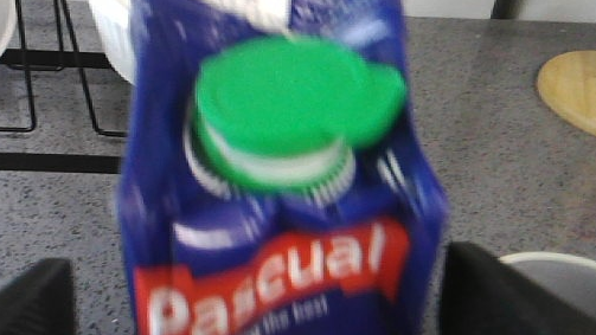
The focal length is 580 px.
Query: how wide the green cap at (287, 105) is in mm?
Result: 32 mm
